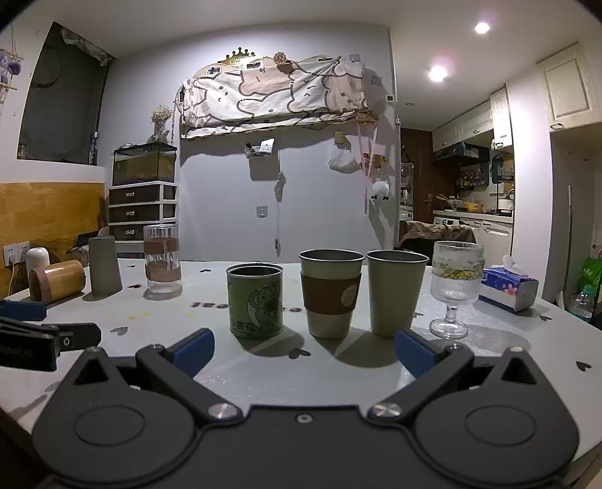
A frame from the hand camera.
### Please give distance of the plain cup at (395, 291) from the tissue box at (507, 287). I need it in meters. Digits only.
0.254

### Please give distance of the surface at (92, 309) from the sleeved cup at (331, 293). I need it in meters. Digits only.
0.412

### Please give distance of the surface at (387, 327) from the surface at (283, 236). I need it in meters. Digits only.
1.074

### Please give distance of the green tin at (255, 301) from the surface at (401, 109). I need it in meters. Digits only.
2.872

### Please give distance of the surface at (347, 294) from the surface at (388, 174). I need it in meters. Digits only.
1.113

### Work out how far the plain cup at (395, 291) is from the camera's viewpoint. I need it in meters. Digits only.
0.323

